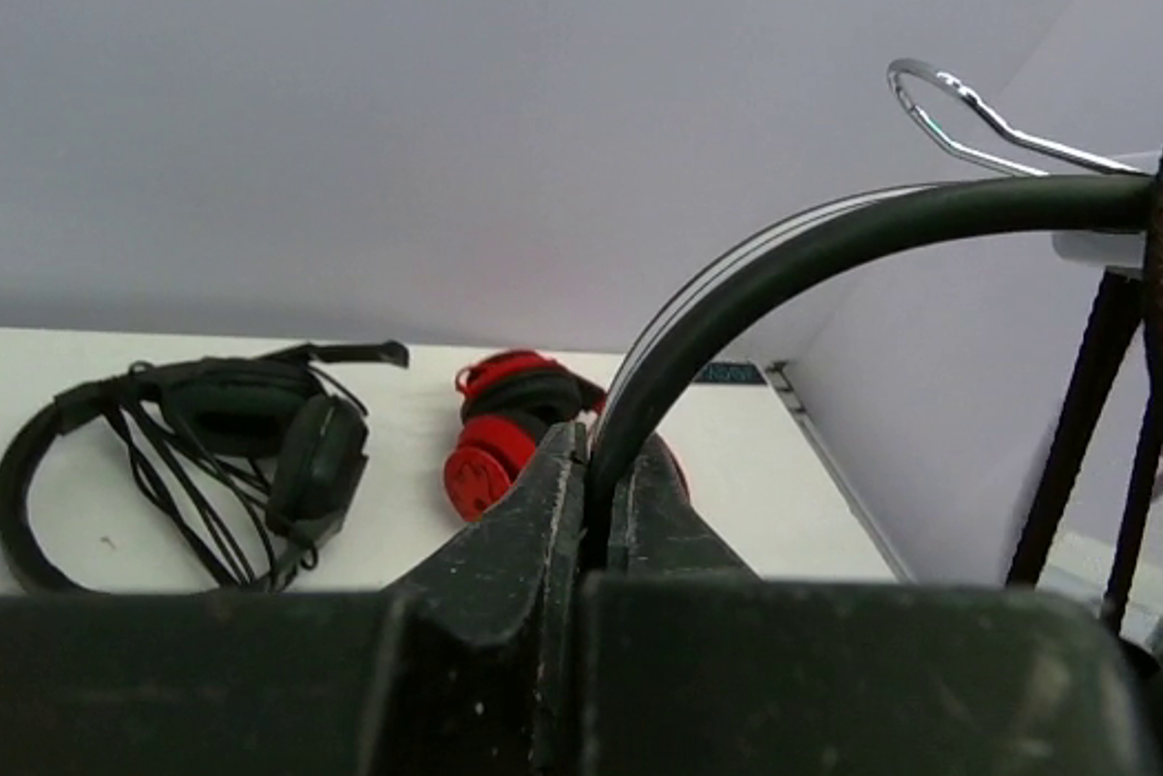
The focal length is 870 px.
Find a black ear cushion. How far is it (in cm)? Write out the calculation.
Pixel: (239, 405)
Opposite edges: (160, 409), (299, 409)
Apparent size = 299 - 160 = 139 px
Physical size ≈ 7.8 cm
Distance from the camera = focal length * physical size / apparent size = 870 * 7.8 / 139 = 48.8 cm
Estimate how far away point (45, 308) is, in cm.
55.9
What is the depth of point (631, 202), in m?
0.689
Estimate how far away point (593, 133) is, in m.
0.629
